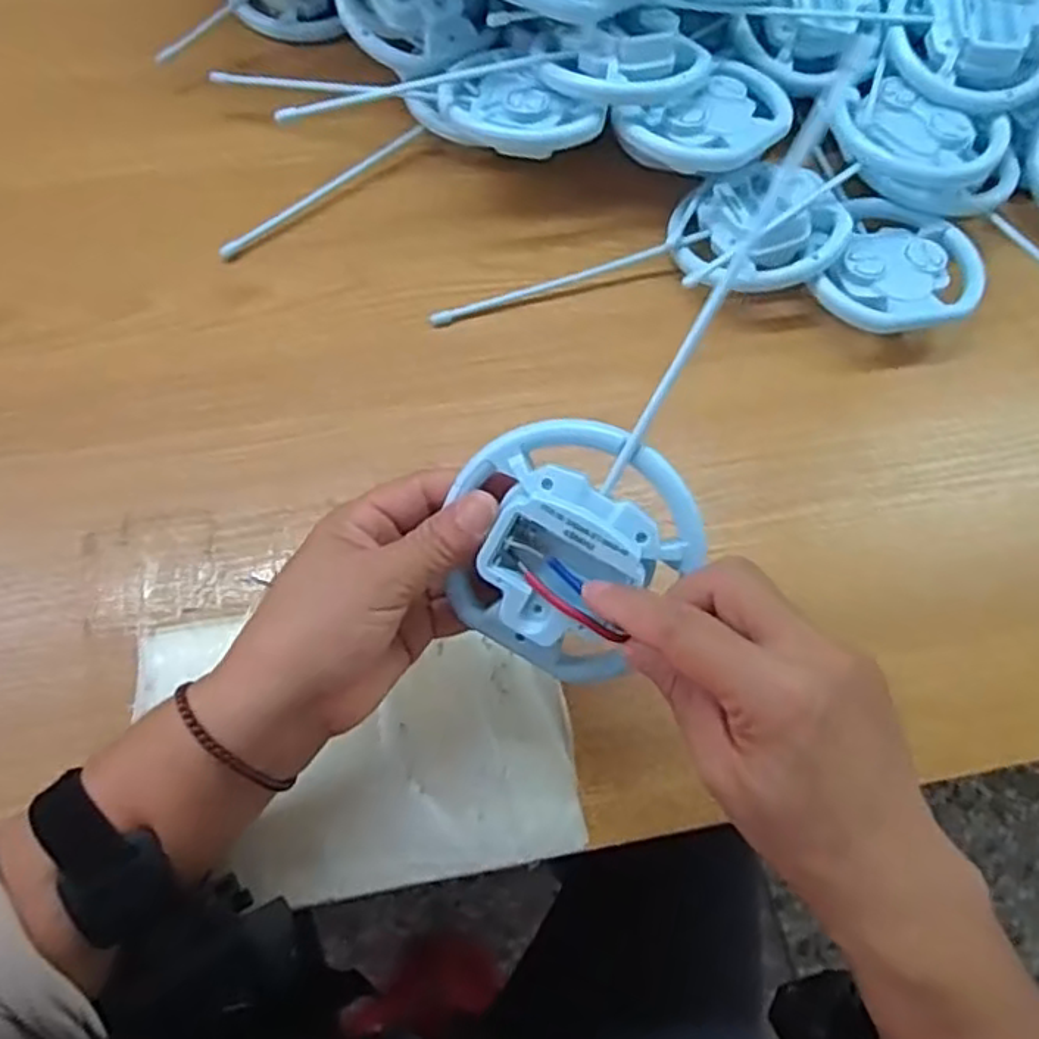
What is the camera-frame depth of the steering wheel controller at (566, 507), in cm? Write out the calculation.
Opposite edges: (854, 73), (461, 620)
Actual size across the view ≈ 25.2 cm
Apparent size = √((854 - 461)² + (620 - 73)²) = 674 px
Focal length ≈ 840 px
Depth = focal length × actual size / apparent size = 840 × 25.2 / 674 = 31.4 cm
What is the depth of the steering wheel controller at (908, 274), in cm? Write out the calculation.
Opposite edges: (808, 285), (986, 285)
Actual size across the view ≈ 10.8 cm
Apparent size = 986 - 808 = 178 px
Depth = focal length × actual size / apparent size = 840 × 10.8 / 178 = 51.0 cm
